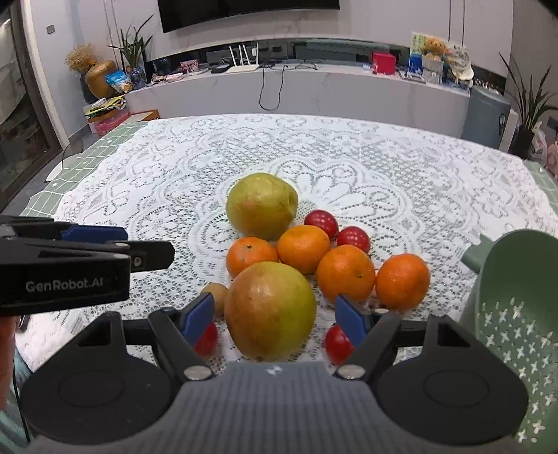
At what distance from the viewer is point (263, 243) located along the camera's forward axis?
0.708 ft

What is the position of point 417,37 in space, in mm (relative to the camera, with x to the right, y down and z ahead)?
(866, -1198, 1062)

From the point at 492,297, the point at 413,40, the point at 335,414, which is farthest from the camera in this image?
the point at 413,40

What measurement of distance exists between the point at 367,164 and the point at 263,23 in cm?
157.2

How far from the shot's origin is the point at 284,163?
1.197ft

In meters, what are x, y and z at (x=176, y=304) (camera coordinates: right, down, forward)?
(-0.089, 0.063, 0.220)

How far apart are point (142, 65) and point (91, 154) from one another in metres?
1.706

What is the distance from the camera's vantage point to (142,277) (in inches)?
9.55

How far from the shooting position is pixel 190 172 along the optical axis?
0.371m

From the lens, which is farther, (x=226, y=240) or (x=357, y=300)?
(x=226, y=240)

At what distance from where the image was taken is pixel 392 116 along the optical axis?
4.253 ft

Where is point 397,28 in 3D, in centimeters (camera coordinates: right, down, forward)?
(74.1, -125.3, 108.0)

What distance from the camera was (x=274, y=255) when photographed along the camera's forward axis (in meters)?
0.214

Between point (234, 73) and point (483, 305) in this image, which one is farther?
point (234, 73)

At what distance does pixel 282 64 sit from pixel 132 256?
1.670 meters

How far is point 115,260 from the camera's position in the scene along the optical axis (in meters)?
0.086

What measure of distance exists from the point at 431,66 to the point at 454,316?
1608mm

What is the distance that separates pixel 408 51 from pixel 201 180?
1.670 metres

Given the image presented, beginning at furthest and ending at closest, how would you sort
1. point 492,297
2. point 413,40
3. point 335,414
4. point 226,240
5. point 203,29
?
point 203,29 > point 413,40 > point 226,240 > point 492,297 > point 335,414

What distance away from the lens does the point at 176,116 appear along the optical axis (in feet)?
5.484

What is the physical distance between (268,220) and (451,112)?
1.532 metres

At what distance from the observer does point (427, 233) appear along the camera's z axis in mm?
250

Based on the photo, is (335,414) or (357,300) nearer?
(335,414)
